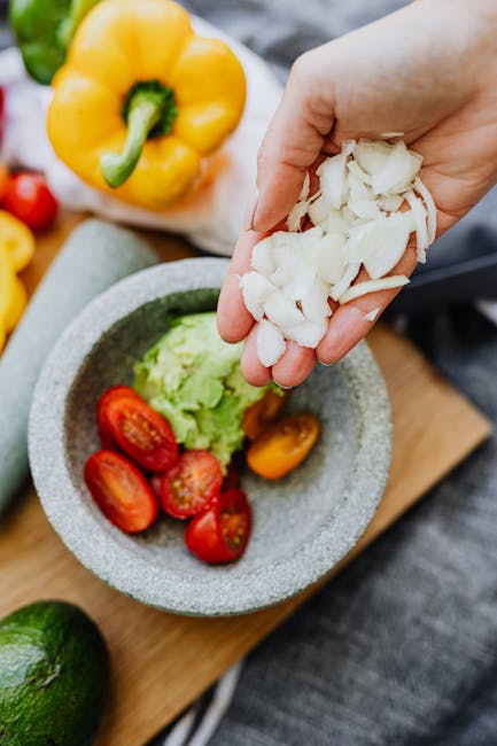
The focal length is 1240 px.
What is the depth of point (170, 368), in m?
0.551
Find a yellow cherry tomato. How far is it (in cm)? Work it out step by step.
Position in the image: (282, 445)
Edges: (253, 471), (316, 419)
Apparent span = sqrt((316 - 253)^2 + (471 - 419)^2) = 82 px
True span: about 3.7 cm
Depth = focal length * true span / apparent span = 1240 * 3.7 / 82 = 56.0 cm
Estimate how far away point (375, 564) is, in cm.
65.7
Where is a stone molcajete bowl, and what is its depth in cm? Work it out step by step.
Position in the image: (281, 506)
Edges: (40, 375), (357, 537)
Apparent span = sqrt((357 - 40)^2 + (537 - 375)^2) = 356 px
True span: about 15.6 cm
Depth = focal length * true span / apparent span = 1240 * 15.6 / 356 = 54.3 cm
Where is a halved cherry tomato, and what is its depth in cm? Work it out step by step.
Position in the image: (121, 491)
Edges: (93, 453), (148, 527)
Apparent span = sqrt((148 - 93)^2 + (527 - 453)^2) = 92 px
True span: about 4.1 cm
Depth = focal length * true span / apparent span = 1240 * 4.1 / 92 = 55.3 cm
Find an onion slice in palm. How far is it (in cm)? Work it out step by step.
Position in the image: (373, 287)
Edges: (340, 297), (408, 278)
Apparent span = sqrt((408 - 340)^2 + (297 - 278)^2) = 71 px
True span: about 3.0 cm
Depth = focal length * true span / apparent span = 1240 * 3.0 / 71 = 52.4 cm
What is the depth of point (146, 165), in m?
0.601
